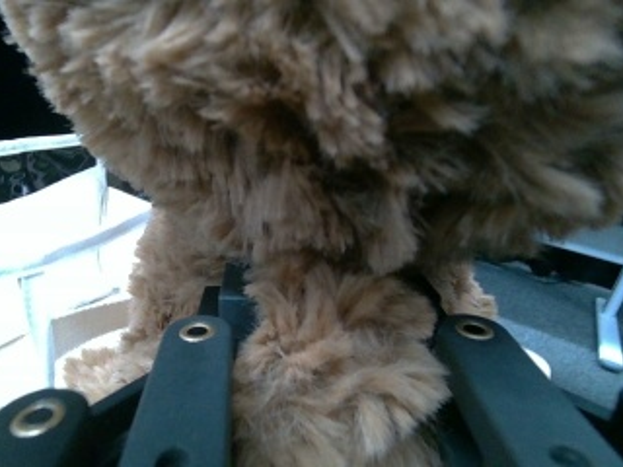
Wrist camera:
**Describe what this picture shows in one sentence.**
A close-up of a fluffy brown stuffed toy, with dark gripper fingers on either side of it and white material in the background at left.

**Check whether the distance from the camera to the bear at pixel column 331, row 390 exceeds 40 mm. Write 1 for yes and 0 for no.**
1

**camera to the surface at column 220, row 366 distance pls
Give it in mm. No need to be exact. Digits only.**
63

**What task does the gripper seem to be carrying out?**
It seems to be grasping a fluffy plush toy.

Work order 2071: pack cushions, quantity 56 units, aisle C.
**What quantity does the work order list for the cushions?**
56 units

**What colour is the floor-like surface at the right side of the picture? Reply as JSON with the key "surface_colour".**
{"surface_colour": "grey"}

**What's the camera's distance to the surface at column 351, row 384 (mm)? No need to be exact. Digits only.**
65

**What's the depth of the surface at column 497, row 370 in this frame (mm)? No need to be exact. Digits only.**
64

